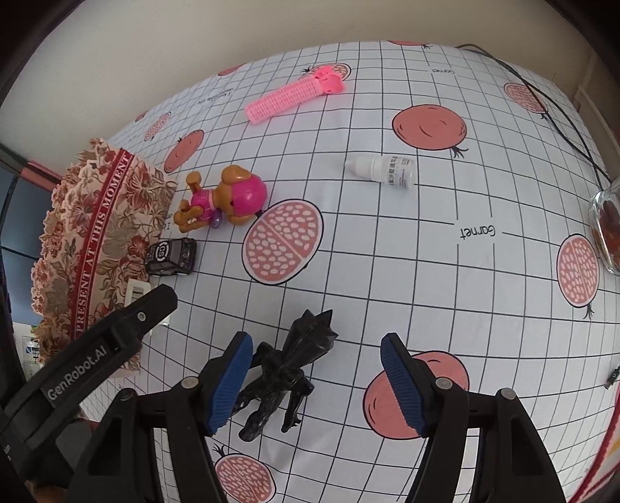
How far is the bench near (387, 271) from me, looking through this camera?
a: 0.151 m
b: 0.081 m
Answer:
a
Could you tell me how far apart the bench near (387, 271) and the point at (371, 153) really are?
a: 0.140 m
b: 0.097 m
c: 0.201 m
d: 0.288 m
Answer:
b
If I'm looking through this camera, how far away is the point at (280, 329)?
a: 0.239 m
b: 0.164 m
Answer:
b
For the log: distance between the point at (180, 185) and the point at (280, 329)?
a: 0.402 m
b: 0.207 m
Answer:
b
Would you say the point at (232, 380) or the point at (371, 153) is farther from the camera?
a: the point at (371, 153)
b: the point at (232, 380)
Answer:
a
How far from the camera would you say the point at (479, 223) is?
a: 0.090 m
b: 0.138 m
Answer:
b
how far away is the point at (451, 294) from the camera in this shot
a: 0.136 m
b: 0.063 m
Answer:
a
